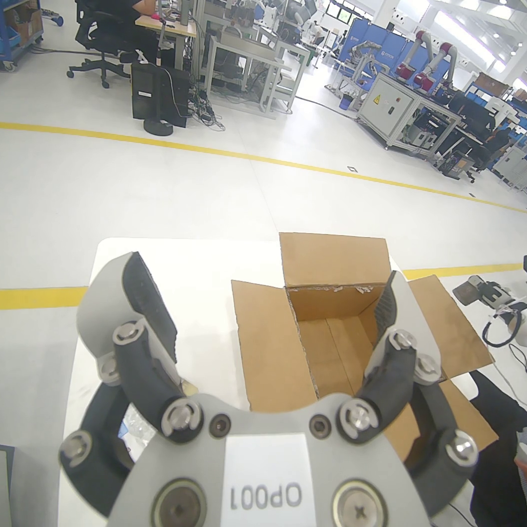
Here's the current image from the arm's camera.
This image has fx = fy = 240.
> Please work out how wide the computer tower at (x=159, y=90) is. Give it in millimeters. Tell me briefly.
Approximately 474 millimetres.
